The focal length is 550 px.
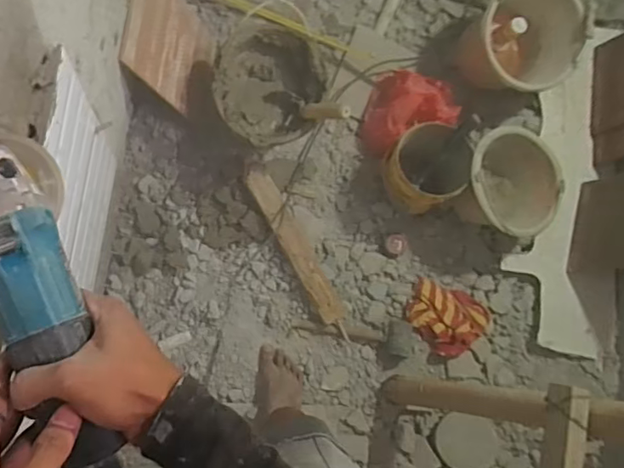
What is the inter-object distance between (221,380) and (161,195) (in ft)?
1.550

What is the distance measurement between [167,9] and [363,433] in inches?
42.25

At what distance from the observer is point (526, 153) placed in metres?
1.383

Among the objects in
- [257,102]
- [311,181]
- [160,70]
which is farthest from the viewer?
[311,181]

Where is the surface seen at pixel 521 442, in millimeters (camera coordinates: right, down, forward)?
(483, 497, 1390)

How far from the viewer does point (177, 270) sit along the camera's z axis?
4.230 ft

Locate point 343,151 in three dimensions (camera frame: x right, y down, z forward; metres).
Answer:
(0.071, -0.209, 1.444)

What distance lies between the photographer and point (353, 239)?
1.437 m

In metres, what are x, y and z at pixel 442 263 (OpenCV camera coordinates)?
(0.309, 0.075, 1.425)

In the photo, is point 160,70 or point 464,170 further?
point 464,170

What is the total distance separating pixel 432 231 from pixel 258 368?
21.55 inches

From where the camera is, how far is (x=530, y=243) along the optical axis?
4.679 ft

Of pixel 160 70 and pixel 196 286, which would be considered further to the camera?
pixel 196 286

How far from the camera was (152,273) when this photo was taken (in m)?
1.278

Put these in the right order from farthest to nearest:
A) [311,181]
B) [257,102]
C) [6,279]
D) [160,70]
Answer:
1. [311,181]
2. [257,102]
3. [160,70]
4. [6,279]

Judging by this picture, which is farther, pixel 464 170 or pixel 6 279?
pixel 464 170

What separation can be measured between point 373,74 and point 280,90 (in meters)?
0.294

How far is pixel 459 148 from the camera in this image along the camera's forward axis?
1.315 meters

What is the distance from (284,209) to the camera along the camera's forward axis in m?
1.304

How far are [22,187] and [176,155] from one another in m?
0.984

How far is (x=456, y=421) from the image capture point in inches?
56.55

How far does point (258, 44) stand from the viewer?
1254mm

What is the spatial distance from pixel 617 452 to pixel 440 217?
0.656 metres
